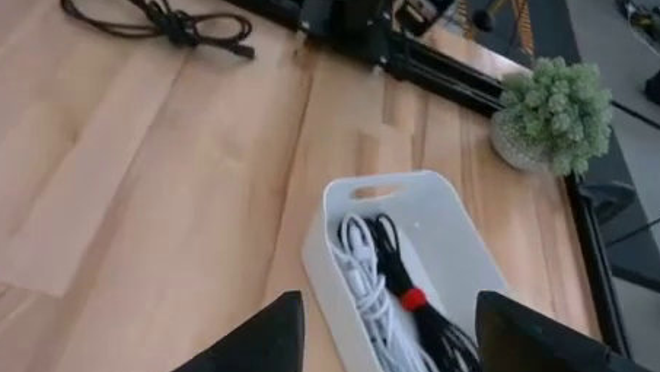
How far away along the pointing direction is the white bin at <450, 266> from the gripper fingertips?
12.1 inches
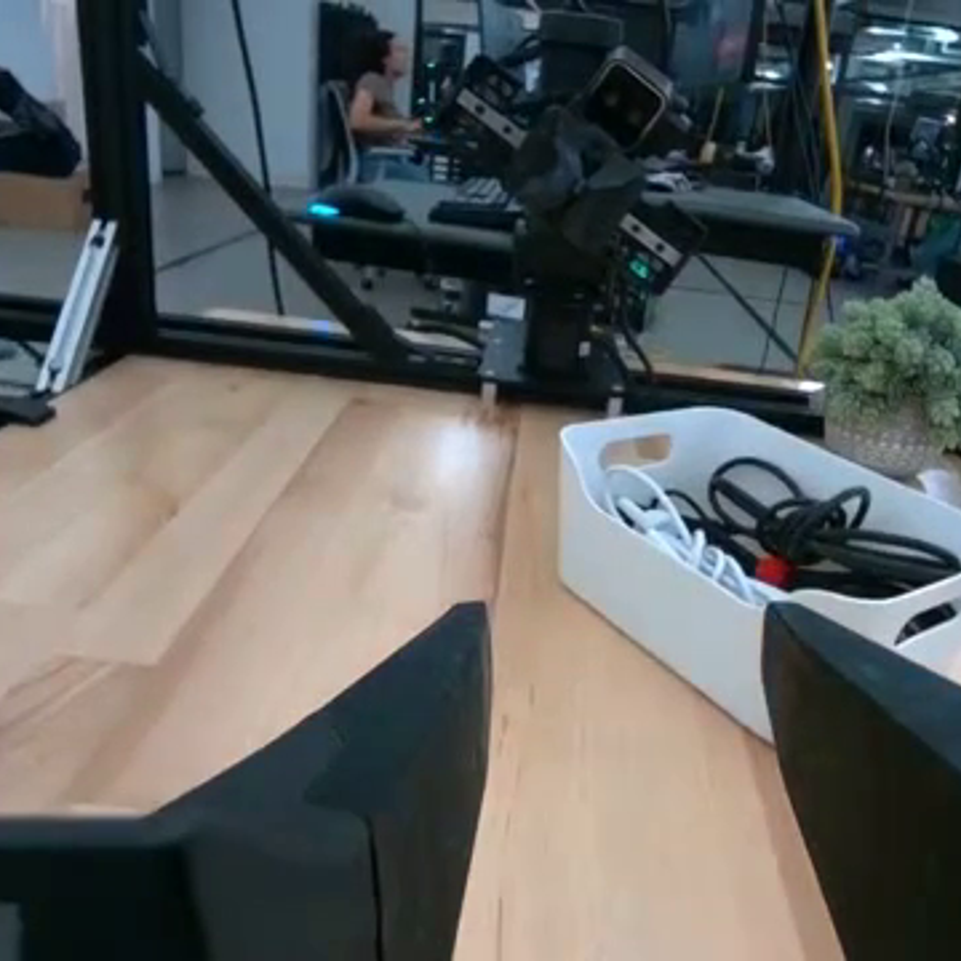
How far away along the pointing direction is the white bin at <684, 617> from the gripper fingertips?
9.6 inches
